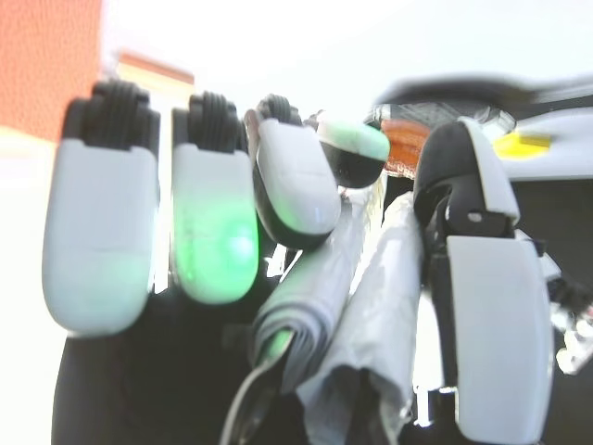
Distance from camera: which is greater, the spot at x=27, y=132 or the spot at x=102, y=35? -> the spot at x=102, y=35
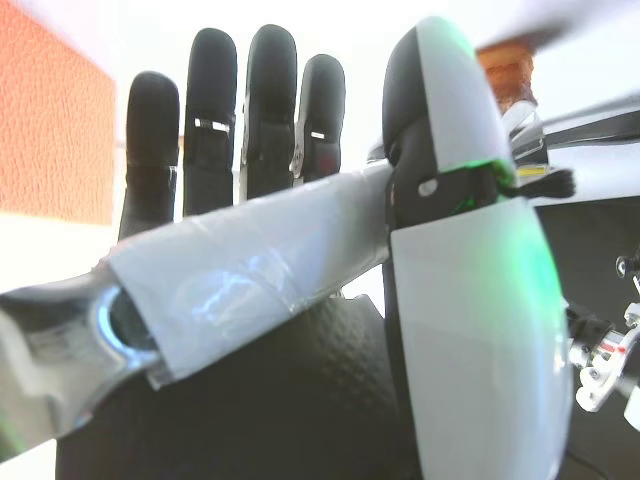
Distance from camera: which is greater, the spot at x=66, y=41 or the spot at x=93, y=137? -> the spot at x=93, y=137
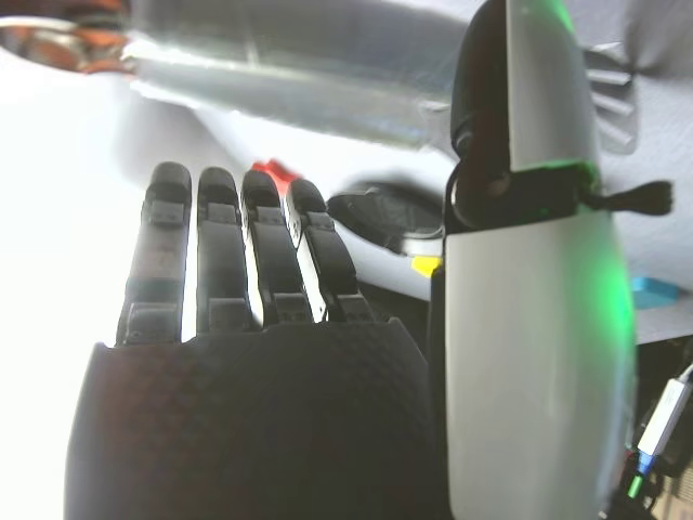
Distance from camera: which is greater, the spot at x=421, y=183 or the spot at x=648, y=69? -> the spot at x=421, y=183
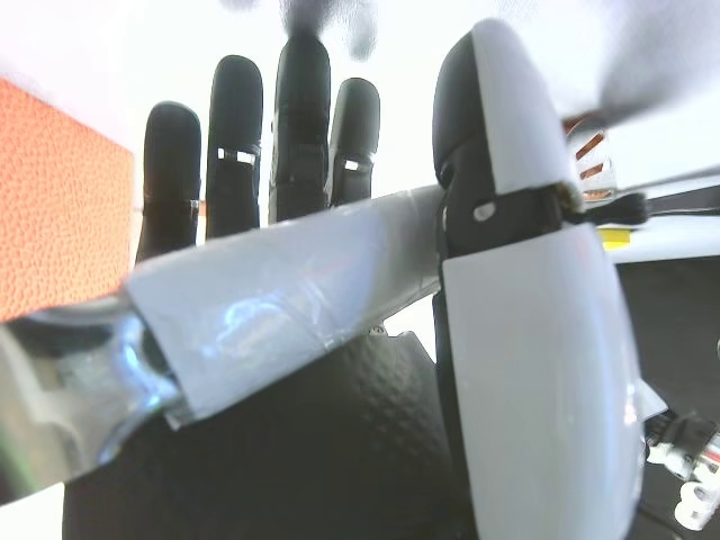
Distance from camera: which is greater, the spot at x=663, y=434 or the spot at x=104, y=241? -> the spot at x=663, y=434
